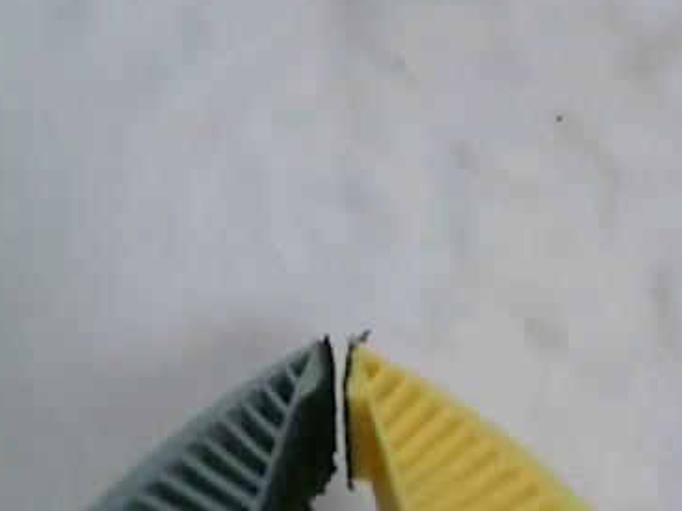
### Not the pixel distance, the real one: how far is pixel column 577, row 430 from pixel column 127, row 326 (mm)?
85

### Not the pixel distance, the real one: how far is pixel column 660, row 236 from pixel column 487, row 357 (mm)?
37

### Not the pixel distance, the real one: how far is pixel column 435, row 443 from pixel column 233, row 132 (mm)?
79

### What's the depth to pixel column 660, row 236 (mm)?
146

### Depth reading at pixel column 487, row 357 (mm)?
150

